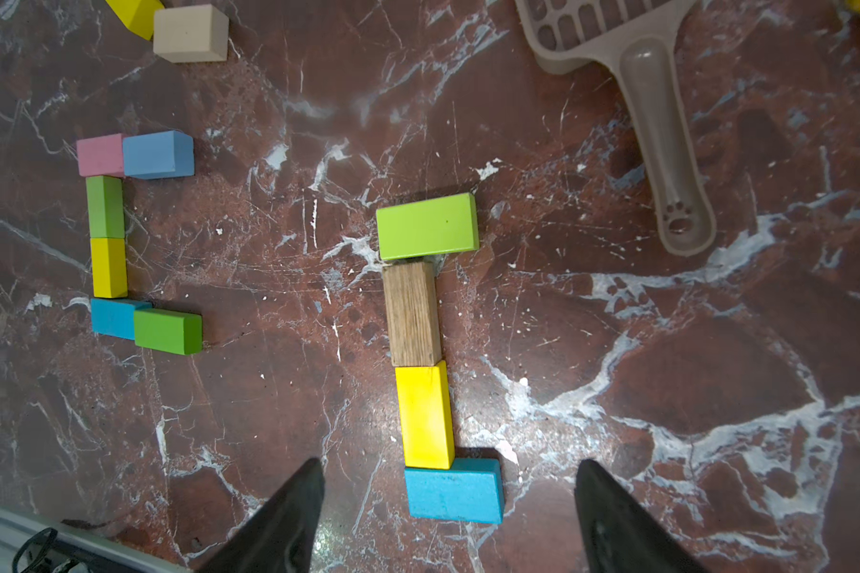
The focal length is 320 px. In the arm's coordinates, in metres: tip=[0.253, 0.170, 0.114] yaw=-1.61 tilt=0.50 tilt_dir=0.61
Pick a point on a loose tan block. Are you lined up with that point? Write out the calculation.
Loose tan block: pixel (191, 34)
Spot straight below the gripper: (506, 364)
Gap right in the picture ≈ -0.229 m
Gap up in the picture ≈ 0.213 m
Picture right, in the arm's axes = (cos(yaw), sin(yaw)) = (cos(-1.61), sin(-1.61)) = (-0.039, -0.999)
Picture up, in the arm's axes = (-sin(yaw), cos(yaw)) = (0.999, -0.039)
Move = gap right × picture right + gap up × picture up = -0.229 × (-0.039, -0.999) + 0.213 × (0.999, -0.039) = (0.222, 0.220) m
New position = tip + move = (0.253, 0.170) + (0.222, 0.220) = (0.475, 0.390) m
Length of the move = √(0.222² + 0.220²) = 0.313 m
Lined up (within 0.02 m)? 0.313 ≥ 0.02, so no
